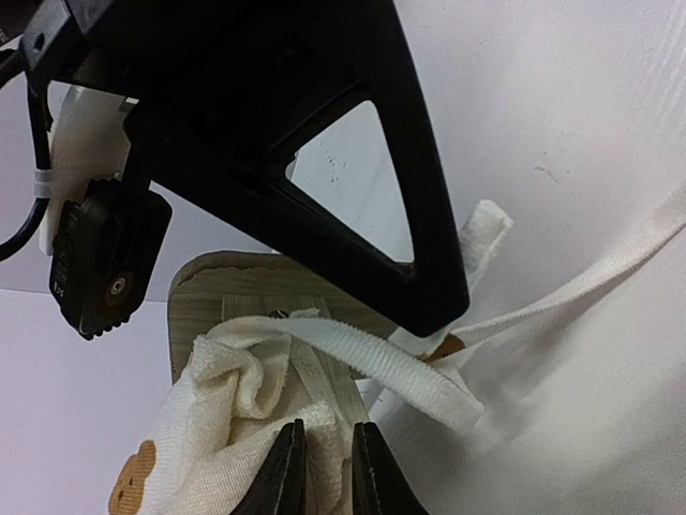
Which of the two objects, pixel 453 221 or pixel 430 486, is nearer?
pixel 453 221

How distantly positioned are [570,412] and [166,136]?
0.165m

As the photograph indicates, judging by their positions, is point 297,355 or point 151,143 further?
point 297,355

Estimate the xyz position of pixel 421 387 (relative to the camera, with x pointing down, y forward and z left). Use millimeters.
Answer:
(38, 95, -25)

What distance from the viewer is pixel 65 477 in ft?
1.275

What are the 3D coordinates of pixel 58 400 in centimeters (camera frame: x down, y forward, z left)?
(26.1, 47.6, 48.0)

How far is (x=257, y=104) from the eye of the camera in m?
0.070

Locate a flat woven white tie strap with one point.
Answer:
[376, 369]

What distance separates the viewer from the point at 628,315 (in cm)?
9.9

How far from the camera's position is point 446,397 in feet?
0.314

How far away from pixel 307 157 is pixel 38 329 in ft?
2.043

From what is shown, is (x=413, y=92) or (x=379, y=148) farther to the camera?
(x=379, y=148)

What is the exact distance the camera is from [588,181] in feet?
0.388

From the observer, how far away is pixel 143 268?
0.386ft

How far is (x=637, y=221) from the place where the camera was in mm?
98

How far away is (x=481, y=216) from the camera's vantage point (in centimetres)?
9.1

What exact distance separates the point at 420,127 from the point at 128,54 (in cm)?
5.9

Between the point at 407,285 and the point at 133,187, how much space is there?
82 mm
